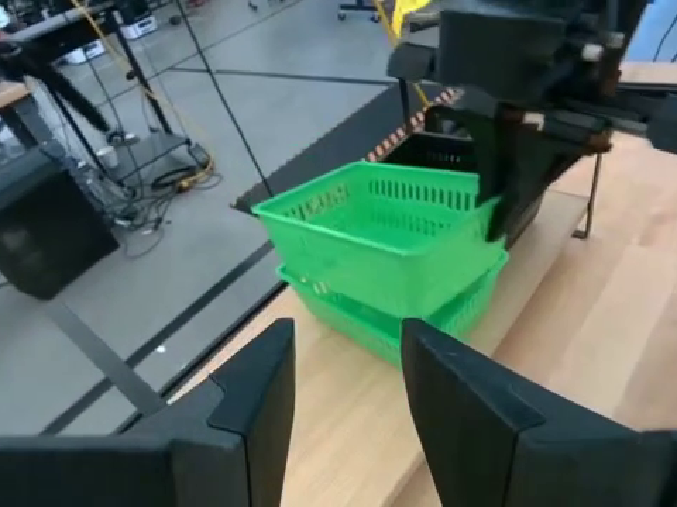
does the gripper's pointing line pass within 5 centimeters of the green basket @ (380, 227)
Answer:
Nope
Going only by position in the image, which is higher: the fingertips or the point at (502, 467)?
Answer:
The fingertips are higher in the image.
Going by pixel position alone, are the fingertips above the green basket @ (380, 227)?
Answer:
Nope.
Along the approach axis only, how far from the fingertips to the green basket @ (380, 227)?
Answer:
301 millimeters from the fingertips.
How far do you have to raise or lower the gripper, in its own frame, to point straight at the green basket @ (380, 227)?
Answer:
It's 60 millimeters down.
